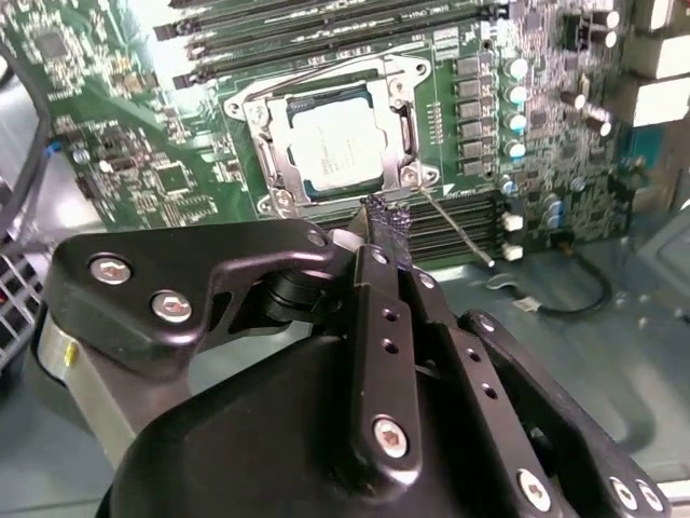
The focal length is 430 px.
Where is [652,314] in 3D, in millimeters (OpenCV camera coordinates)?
(145, 27, 199)

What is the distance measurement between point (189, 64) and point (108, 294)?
170 millimetres

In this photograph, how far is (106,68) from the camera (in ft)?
0.667

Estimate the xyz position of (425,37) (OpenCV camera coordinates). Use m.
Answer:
(0.038, -0.102, 0.198)

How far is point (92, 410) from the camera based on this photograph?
0.226ft

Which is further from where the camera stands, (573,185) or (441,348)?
(573,185)

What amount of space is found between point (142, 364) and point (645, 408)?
0.620 ft

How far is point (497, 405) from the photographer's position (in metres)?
0.080

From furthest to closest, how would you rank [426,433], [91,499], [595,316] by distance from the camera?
[595,316] → [91,499] → [426,433]

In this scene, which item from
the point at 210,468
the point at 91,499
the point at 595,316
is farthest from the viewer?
the point at 595,316

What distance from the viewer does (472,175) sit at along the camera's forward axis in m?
0.235

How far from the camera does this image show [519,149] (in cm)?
22.0

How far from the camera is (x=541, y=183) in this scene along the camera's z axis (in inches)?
9.40

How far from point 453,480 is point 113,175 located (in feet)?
0.761

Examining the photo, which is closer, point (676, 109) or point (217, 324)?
point (217, 324)

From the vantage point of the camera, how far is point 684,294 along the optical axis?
181 mm

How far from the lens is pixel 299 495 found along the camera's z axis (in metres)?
0.057

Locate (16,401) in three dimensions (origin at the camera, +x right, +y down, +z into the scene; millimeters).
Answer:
(-190, 84, 246)

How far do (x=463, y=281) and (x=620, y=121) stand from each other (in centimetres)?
11.8

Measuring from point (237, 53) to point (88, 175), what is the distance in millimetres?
108

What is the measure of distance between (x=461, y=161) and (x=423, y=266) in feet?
0.227

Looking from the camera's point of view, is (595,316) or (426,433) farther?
(595,316)

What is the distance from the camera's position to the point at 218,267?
0.085 meters
